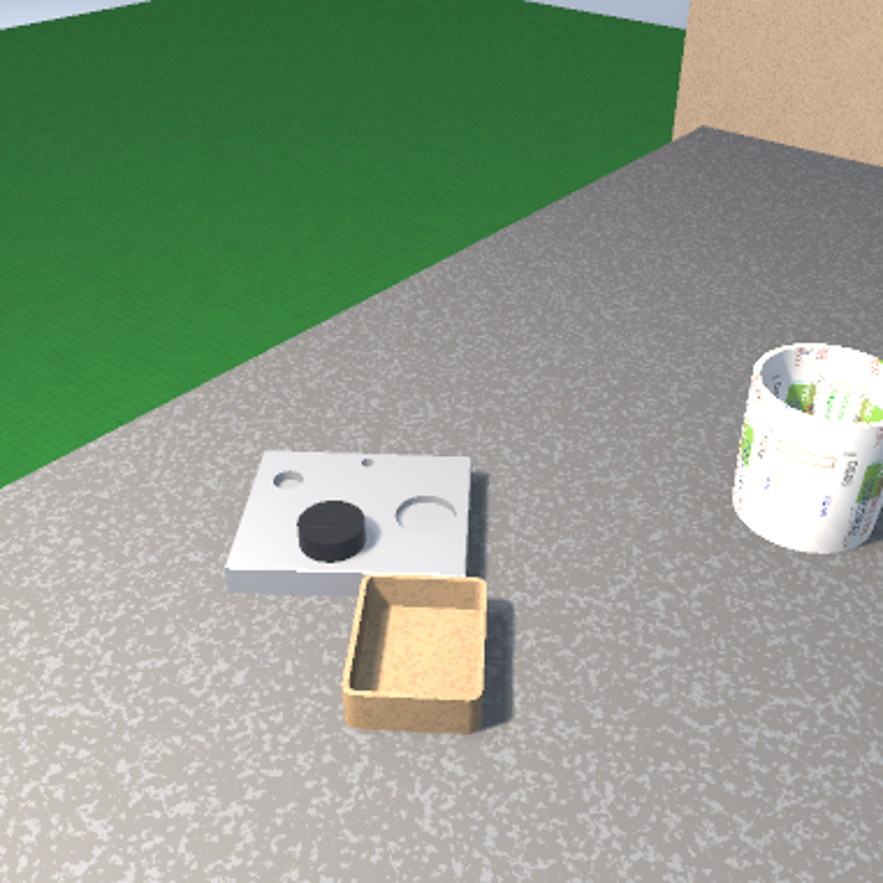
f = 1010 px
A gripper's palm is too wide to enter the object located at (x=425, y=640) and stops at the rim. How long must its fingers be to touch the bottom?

1.8 cm

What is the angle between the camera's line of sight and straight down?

55 degrees

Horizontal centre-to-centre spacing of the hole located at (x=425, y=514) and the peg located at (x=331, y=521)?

5.0 cm

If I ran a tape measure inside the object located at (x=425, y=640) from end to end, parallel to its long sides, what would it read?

6.8 cm

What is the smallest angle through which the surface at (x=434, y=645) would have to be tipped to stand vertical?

90 degrees

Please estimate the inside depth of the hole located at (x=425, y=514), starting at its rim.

0.5 cm

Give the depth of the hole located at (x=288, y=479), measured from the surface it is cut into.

0.6 cm

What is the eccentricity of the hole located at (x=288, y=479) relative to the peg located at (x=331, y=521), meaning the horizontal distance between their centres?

5.7 cm

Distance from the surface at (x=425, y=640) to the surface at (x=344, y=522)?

7.2 cm

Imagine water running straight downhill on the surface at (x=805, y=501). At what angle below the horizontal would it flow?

88 degrees

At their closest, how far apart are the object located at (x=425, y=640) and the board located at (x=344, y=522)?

0.5 cm

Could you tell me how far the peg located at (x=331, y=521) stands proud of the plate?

1.2 cm

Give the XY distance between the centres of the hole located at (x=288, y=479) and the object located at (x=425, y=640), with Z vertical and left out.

13.6 cm

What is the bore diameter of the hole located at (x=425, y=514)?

3.1 cm

